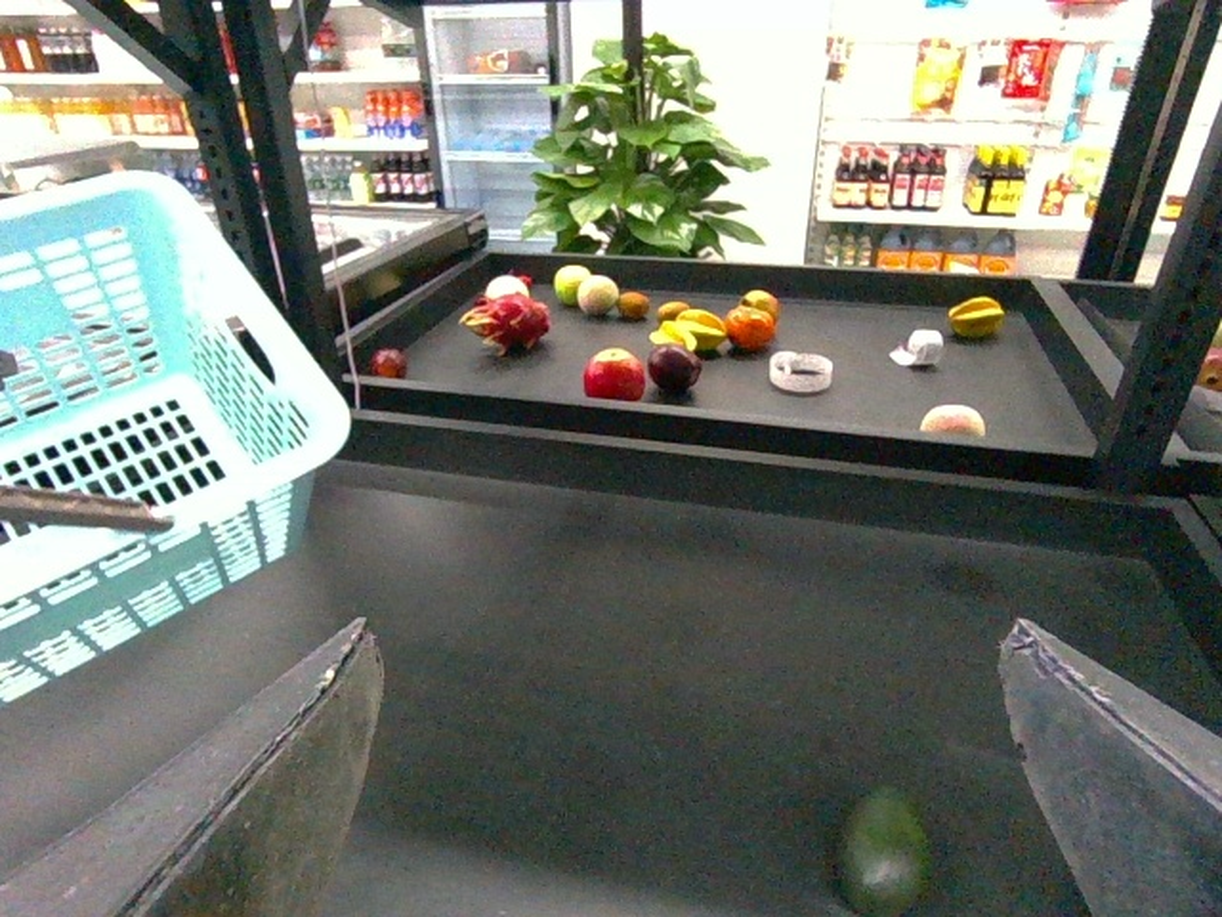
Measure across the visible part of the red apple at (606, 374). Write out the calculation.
Actual size ≈ 9.0 cm
Opposite edges: (585, 374), (644, 374)
Apparent size = 644 - 585 = 59 px
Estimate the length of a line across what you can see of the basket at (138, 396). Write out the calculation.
Actual size ≈ 28.2 cm
Opposite edges: (174, 182), (174, 614)
Apparent size = 614 - 182 = 432 px
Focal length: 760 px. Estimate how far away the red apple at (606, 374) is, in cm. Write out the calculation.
Depth = focal length * actual size / apparent size = 760 * 9.0 / 59 = 115.9 cm
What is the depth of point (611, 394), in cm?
114.3
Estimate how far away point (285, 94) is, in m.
0.91
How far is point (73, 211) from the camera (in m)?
0.48
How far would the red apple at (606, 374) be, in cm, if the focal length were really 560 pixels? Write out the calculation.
Depth = focal length * actual size / apparent size = 560 * 9.0 / 59 = 85.4 cm
